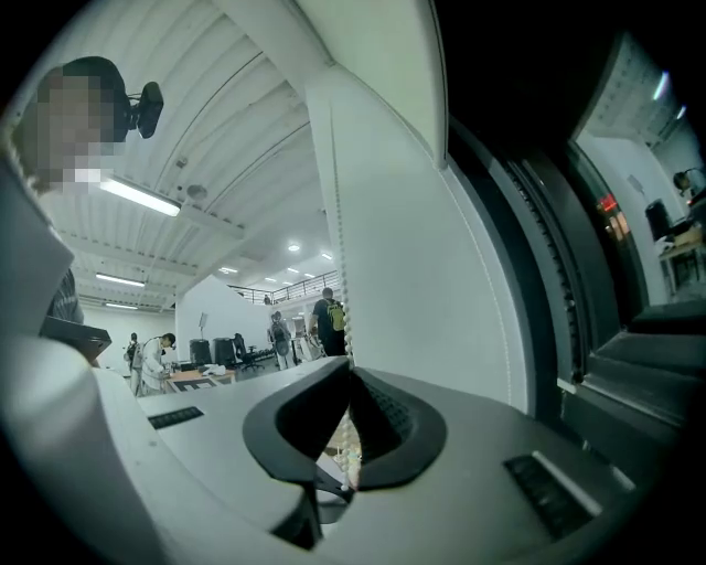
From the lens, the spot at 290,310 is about 405.2 centimeters away.
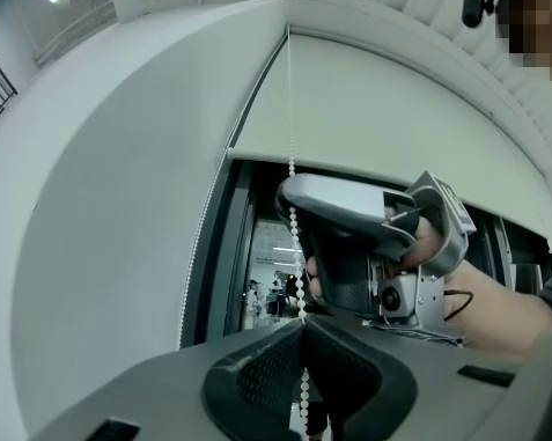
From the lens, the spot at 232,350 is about 6.2 centimeters away.
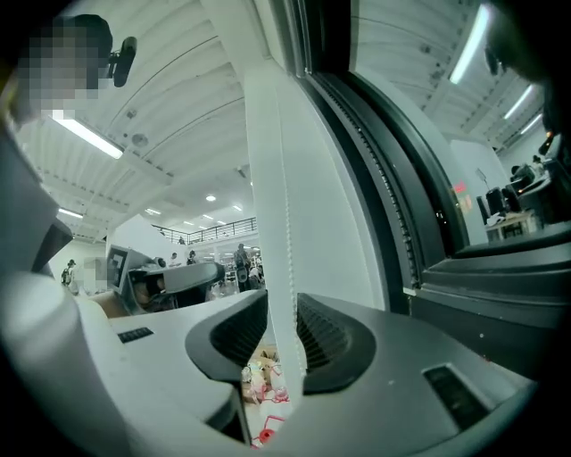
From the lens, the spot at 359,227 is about 25.9 centimeters away.
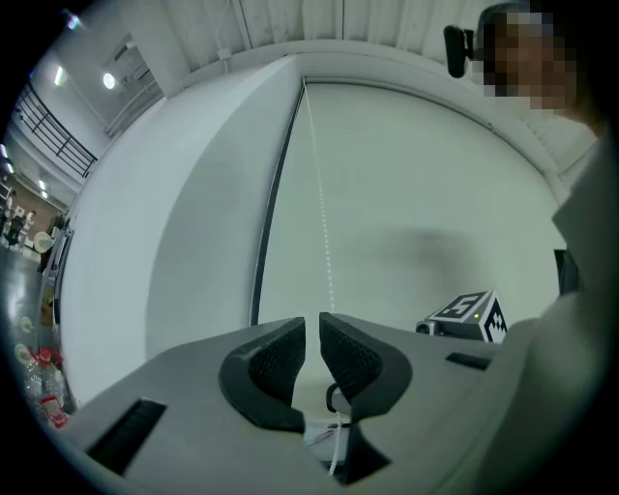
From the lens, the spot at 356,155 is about 37.9 centimeters away.
